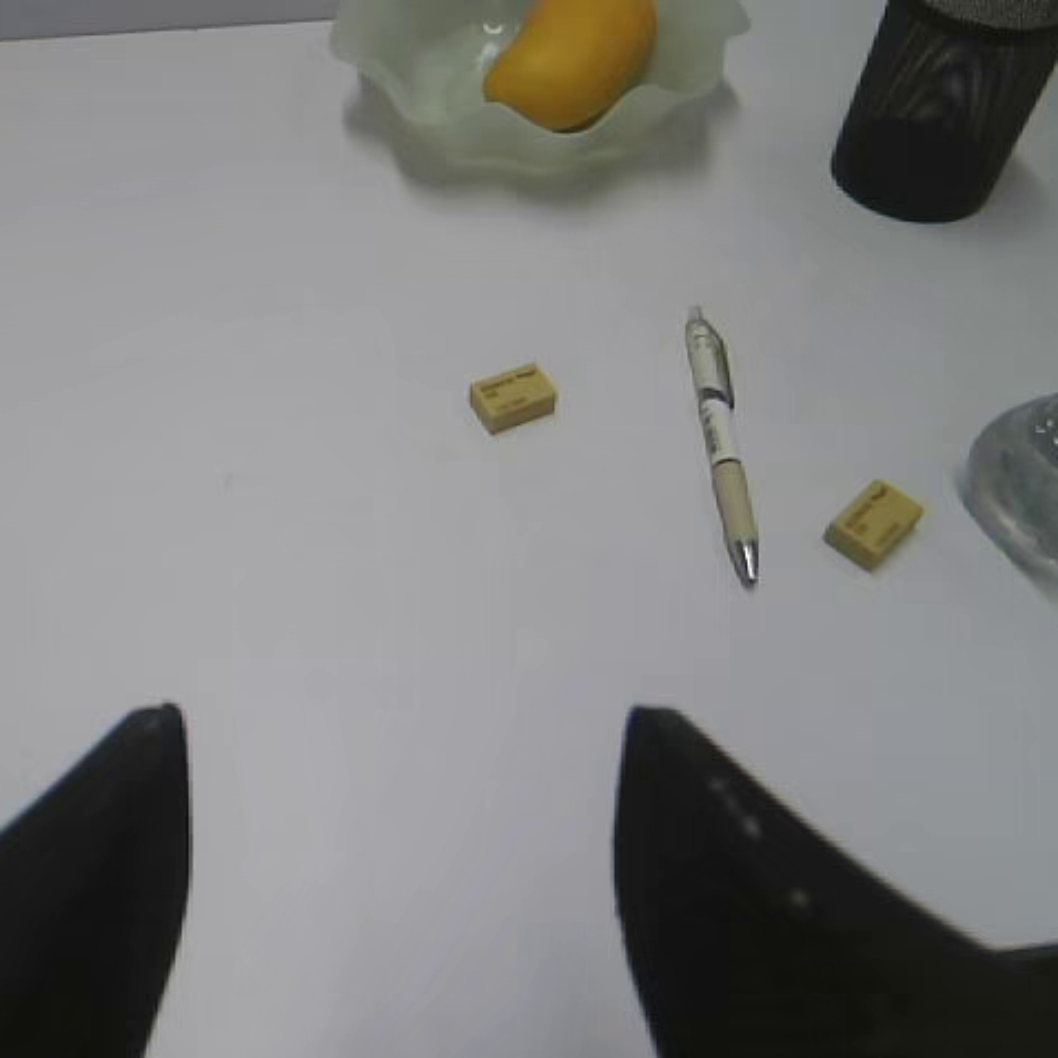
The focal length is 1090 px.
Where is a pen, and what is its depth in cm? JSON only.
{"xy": [702, 342], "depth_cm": 47.7}
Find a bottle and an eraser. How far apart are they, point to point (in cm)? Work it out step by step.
Bottle: at (1023, 489), depth ~ 40.2 cm
Eraser: at (515, 398), depth ~ 45.4 cm
Difference in the image plane ~ 18.2 cm
Depth difference = 45.4 - 40.2 = 5.2 cm
Total distance = sqrt(difference in the image plane**2 + depth difference**2) = sqrt(18.2**2 + 5.2**2) = 18.9 cm
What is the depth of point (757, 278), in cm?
51.5
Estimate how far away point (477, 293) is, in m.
0.51
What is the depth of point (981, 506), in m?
0.42
